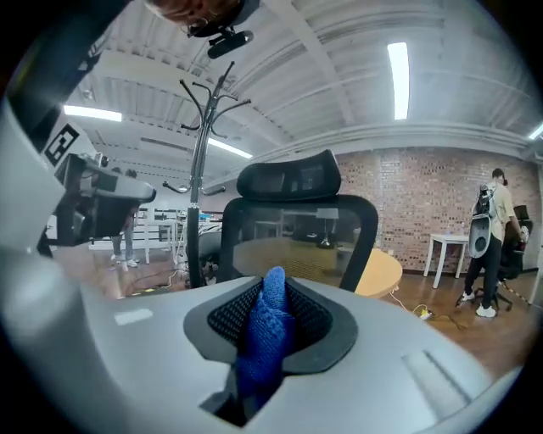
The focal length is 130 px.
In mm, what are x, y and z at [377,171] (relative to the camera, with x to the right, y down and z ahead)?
(2014, -830, 2027)

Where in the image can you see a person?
[489,247]

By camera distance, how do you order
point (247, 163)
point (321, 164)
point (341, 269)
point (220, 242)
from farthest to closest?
point (247, 163)
point (220, 242)
point (321, 164)
point (341, 269)

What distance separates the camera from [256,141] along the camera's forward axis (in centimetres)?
310.0

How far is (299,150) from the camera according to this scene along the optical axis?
3.012 metres

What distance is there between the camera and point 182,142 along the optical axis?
2.825 m

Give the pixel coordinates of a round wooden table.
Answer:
(381, 272)

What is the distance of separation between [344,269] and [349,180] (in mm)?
2673

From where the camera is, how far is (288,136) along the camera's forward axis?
295.0 centimetres

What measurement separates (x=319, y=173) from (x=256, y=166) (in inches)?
9.68

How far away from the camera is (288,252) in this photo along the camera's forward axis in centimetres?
35.8

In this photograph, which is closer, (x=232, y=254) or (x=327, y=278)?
(x=327, y=278)

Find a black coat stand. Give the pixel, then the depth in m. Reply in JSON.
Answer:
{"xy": [194, 212], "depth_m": 0.492}

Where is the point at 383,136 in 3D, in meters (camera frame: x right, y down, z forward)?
(2.132, -1.525, 1.805)

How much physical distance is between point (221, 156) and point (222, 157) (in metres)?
0.062

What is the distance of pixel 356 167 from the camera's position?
7.482 ft

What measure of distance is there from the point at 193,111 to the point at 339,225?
3.283 metres

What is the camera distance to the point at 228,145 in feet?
8.215

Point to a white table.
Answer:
(440, 258)

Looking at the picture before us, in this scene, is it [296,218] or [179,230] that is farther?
[179,230]

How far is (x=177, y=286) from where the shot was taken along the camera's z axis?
49.49 inches
